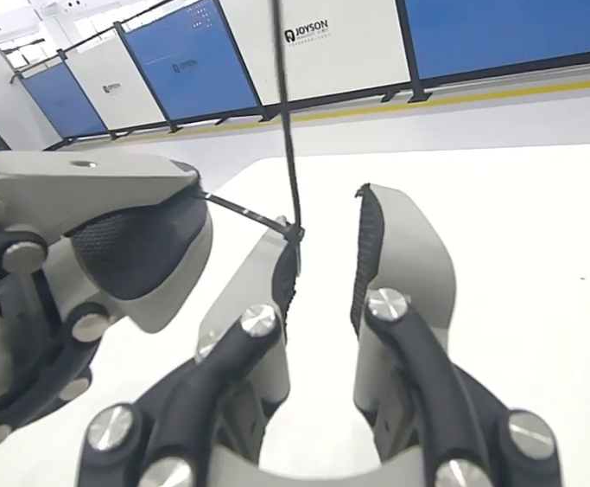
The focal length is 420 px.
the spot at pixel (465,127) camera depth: 73 inches
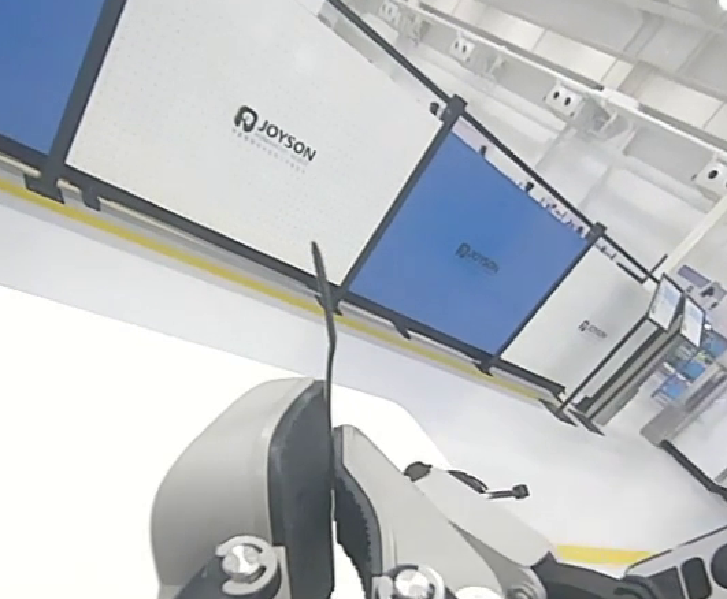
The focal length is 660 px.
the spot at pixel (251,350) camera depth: 81 inches
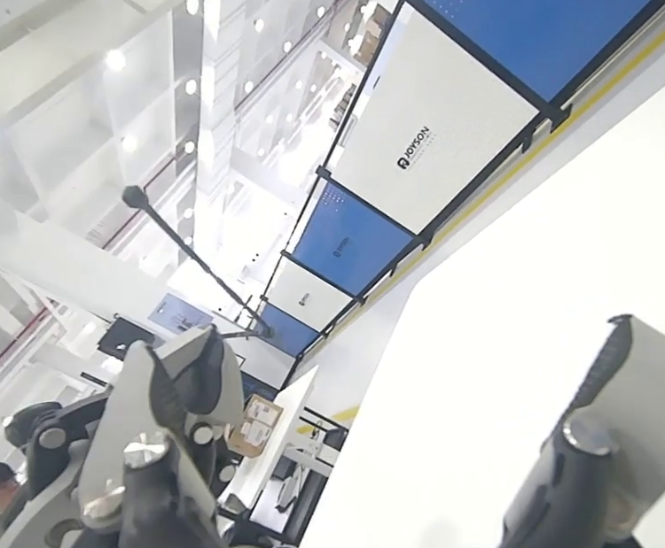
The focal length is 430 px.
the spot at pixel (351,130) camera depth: 115 inches
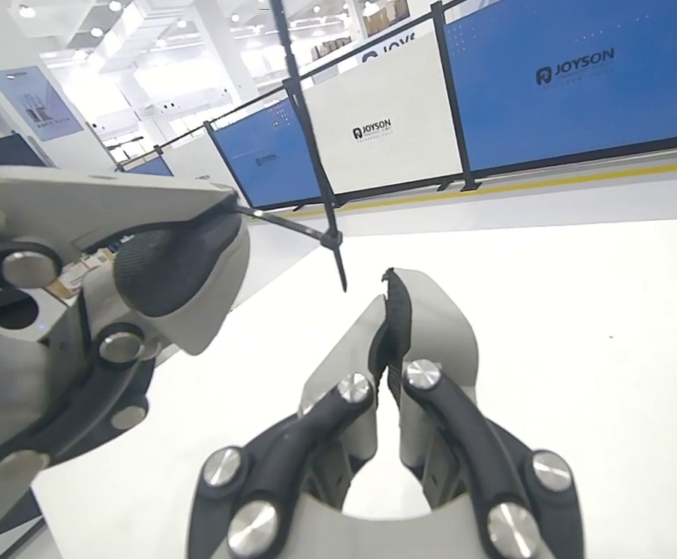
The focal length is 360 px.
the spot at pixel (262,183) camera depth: 148 inches
